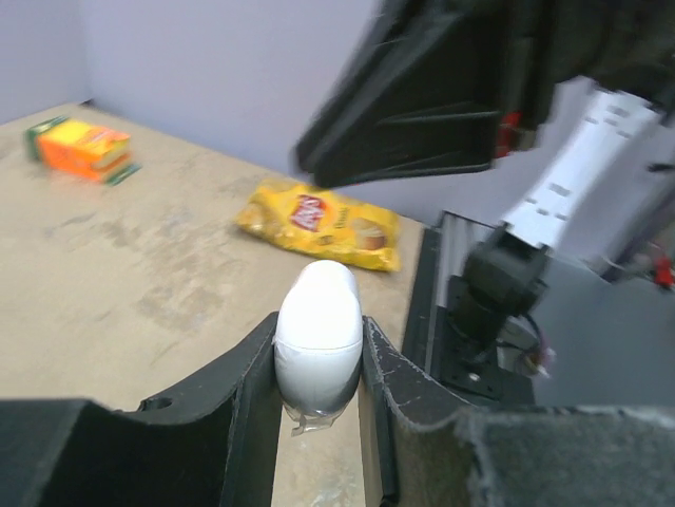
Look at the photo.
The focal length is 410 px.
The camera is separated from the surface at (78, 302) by 43.1 cm.
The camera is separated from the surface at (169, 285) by 48.0 cm.
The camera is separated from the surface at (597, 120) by 42.8 cm.
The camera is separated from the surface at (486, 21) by 15.0 cm.
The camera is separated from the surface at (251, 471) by 8.3 cm.
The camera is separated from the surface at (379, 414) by 6.6 cm.
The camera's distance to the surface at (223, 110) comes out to 76.3 cm.
